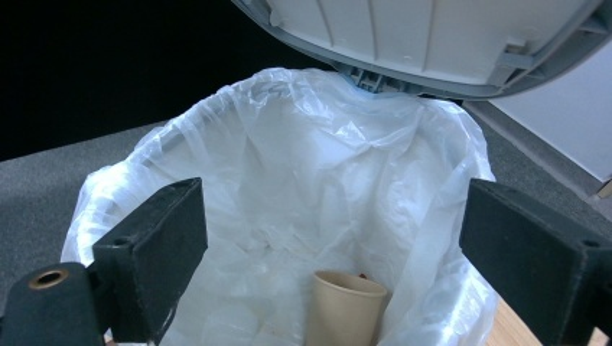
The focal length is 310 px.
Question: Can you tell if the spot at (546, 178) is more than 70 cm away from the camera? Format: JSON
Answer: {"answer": true}

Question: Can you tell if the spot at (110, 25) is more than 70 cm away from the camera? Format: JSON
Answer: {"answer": true}

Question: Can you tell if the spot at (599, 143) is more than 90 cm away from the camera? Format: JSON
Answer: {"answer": true}

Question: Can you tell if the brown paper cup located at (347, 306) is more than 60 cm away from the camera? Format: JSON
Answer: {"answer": false}

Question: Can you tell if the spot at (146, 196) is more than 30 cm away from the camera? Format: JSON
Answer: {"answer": false}

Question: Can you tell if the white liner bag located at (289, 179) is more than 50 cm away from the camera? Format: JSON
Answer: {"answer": false}

